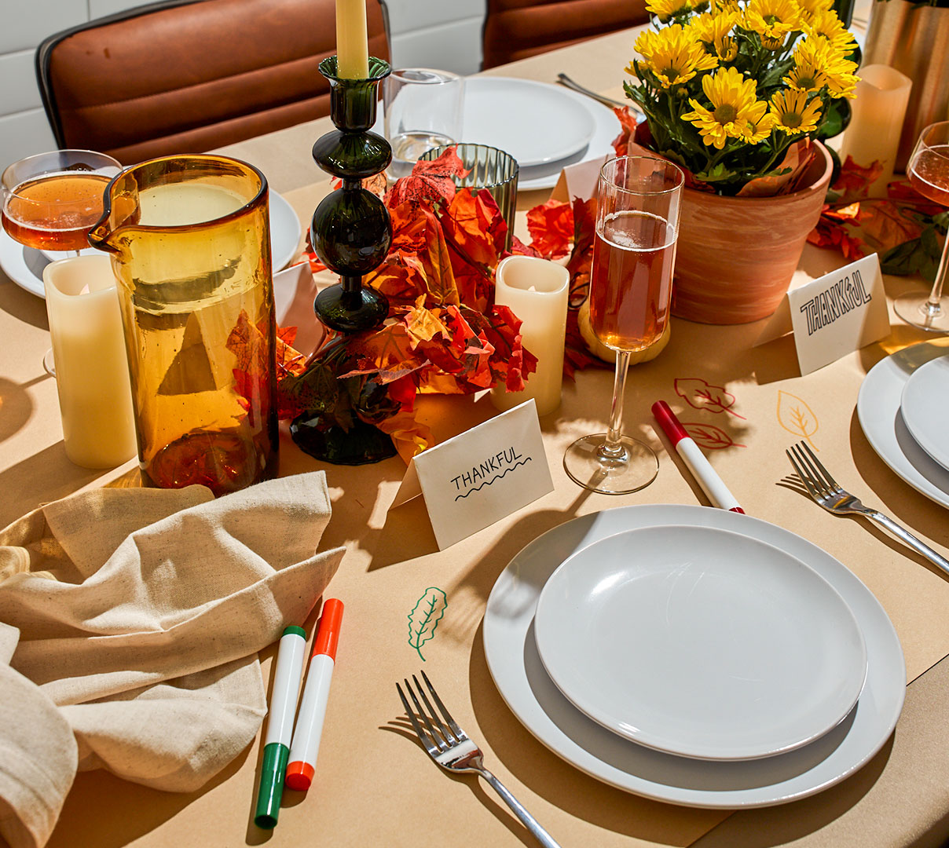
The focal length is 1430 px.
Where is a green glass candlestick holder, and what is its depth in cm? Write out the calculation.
Position in the image: (352, 204)
Edges: (350, 331), (371, 56)
Span in the image = sqrt((371 - 350)**2 + (331 - 56)**2) = 276 px
Actual span ~ 18.2 cm
Depth = focal length * actual span / span in the image = 1430 * 18.2 / 276 = 94.3 cm
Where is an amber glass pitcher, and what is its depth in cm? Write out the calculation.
Position in the image: (197, 318)
Edges: (177, 155), (214, 491)
Span in the image = sqrt((214 - 177)**2 + (491 - 155)**2) = 338 px
Actual span ~ 21.6 cm
Depth = focal length * actual span / span in the image = 1430 * 21.6 / 338 = 91.4 cm
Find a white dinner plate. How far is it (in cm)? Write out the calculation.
Position in the image: (665, 766)
Edges: (483, 627), (893, 726)
Span in the image = sqrt((893 - 483)**2 + (726 - 627)**2) = 422 px
Actual span ~ 24.8 cm
Depth = focal length * actual span / span in the image = 1430 * 24.8 / 422 = 84.0 cm
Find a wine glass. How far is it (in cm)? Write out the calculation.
Position in the image: (629, 305)
Edges: (606, 492), (643, 156)
Span in the image = sqrt((643 - 606)**2 + (492 - 156)**2) = 338 px
Actual span ~ 22.9 cm
Depth = focal length * actual span / span in the image = 1430 * 22.9 / 338 = 96.9 cm
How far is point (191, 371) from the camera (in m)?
0.911
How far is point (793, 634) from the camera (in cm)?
87.5
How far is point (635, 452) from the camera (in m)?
1.049
